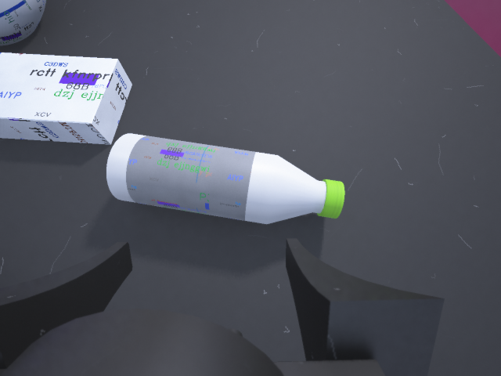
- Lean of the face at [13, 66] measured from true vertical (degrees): 90°
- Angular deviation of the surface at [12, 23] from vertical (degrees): 34°
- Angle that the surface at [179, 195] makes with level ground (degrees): 55°
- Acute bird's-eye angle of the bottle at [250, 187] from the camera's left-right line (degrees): 9°
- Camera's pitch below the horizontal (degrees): 67°
